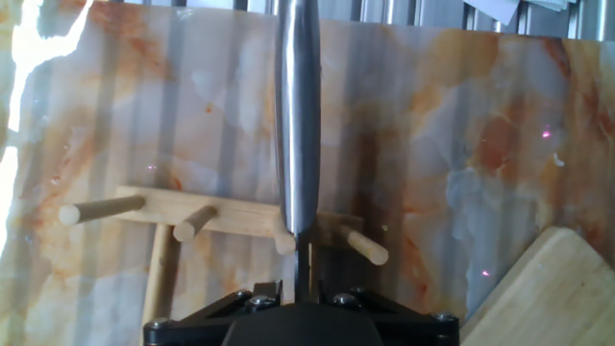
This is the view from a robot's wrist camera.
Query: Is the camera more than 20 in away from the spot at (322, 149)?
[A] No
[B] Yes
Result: A
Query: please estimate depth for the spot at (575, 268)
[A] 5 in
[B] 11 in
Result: B
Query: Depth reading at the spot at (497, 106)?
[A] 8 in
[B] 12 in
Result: B
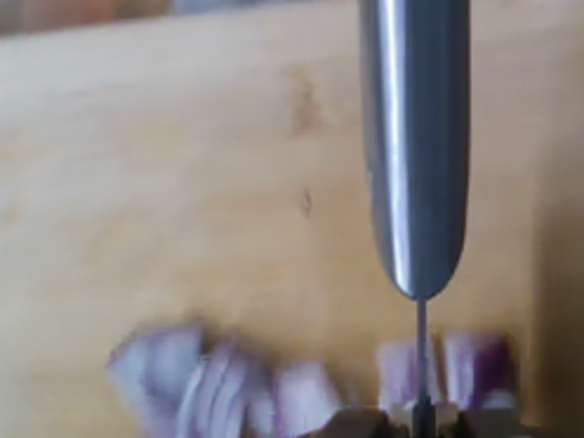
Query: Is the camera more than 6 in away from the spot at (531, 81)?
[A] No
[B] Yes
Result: B
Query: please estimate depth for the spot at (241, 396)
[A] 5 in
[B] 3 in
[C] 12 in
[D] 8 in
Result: C
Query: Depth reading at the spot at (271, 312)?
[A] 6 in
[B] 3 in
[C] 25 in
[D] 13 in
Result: D
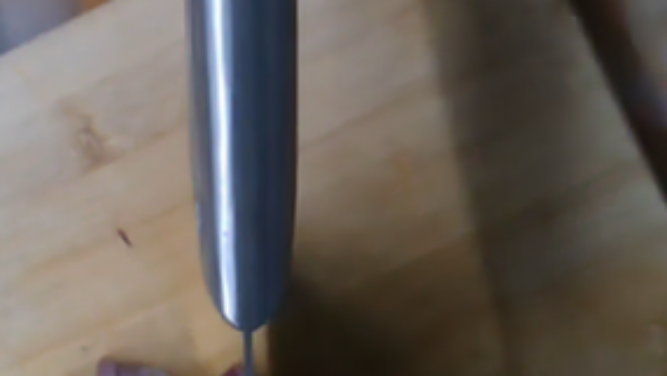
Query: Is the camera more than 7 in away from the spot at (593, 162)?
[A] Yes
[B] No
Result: A
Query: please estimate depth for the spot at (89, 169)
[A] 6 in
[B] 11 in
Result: B
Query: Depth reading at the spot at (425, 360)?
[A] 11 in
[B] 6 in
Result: A
